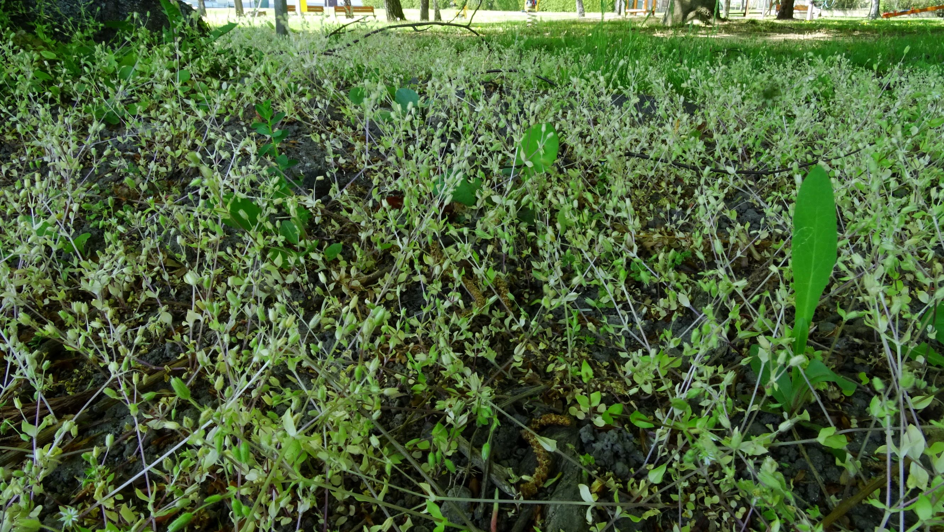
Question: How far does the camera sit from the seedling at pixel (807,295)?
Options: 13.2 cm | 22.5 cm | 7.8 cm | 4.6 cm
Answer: 22.5 cm

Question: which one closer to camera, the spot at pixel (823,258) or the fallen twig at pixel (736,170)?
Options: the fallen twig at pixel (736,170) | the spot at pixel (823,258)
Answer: the spot at pixel (823,258)

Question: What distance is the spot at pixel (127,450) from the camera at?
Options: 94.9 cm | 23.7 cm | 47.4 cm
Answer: 23.7 cm

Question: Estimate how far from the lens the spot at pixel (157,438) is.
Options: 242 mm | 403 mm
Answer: 242 mm

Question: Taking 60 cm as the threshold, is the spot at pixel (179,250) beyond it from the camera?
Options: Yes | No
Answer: No

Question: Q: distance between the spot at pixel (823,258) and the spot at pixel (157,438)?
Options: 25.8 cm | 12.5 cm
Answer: 25.8 cm

